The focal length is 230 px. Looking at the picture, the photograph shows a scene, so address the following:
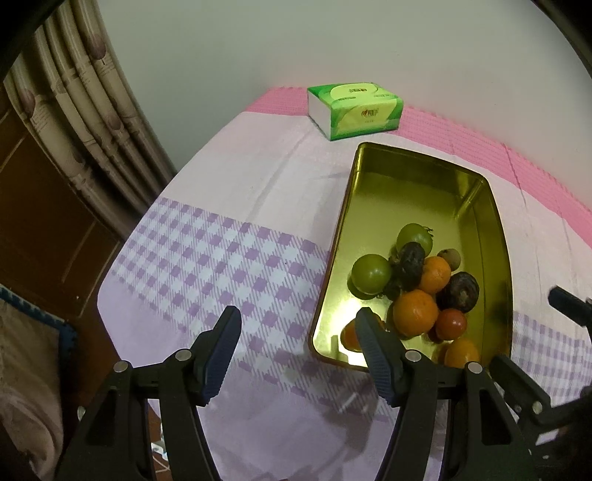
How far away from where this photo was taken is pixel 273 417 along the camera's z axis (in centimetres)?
15.5

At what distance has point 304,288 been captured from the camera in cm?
20.8

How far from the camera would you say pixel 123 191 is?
29.22 inches

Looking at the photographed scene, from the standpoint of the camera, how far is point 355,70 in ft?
1.17

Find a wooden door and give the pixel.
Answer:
(44, 222)

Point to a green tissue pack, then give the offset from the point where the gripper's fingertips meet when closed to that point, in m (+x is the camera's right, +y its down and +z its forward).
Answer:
(353, 110), offset (0.082, -0.238, 0.148)

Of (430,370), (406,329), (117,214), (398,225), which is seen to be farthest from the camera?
(117,214)

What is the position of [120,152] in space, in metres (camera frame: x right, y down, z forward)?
(-0.739, -0.411, 0.680)

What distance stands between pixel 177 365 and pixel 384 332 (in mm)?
85

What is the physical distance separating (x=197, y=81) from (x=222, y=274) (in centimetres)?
64.3

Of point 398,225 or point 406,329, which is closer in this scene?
point 406,329

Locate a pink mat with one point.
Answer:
(481, 137)

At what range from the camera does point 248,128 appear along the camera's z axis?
1.197 ft

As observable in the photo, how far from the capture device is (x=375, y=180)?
0.27 m

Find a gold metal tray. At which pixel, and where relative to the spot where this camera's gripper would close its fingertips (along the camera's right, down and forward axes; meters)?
(374,174), offset (0.100, -0.133, 0.141)

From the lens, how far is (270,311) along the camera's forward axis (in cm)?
20.1

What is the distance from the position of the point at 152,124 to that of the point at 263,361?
104.3 centimetres

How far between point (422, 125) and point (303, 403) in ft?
1.54

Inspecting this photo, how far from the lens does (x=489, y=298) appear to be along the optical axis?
0.555 ft

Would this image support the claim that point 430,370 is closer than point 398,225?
Yes

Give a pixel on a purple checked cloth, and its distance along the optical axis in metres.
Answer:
(207, 252), 0.241 metres

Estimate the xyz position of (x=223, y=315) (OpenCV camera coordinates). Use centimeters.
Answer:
(-3.5, 3.1, 10.2)
